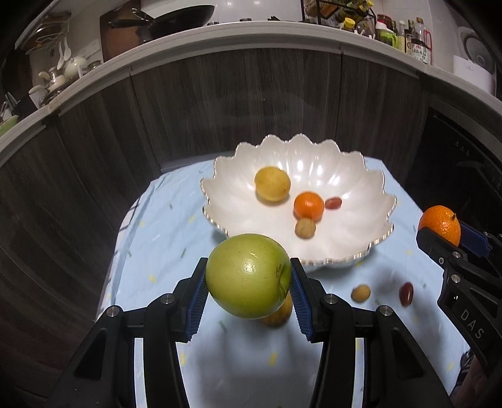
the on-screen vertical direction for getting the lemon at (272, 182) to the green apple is down
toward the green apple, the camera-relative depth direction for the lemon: closer
